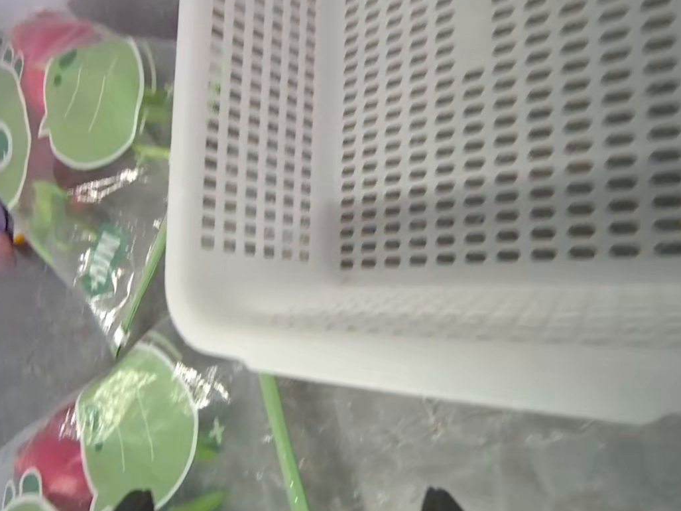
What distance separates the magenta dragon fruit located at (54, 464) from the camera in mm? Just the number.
315
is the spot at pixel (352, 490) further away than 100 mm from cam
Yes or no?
yes
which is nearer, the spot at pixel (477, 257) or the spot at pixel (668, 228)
spot at pixel (668, 228)
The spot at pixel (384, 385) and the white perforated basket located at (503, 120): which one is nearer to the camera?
spot at pixel (384, 385)
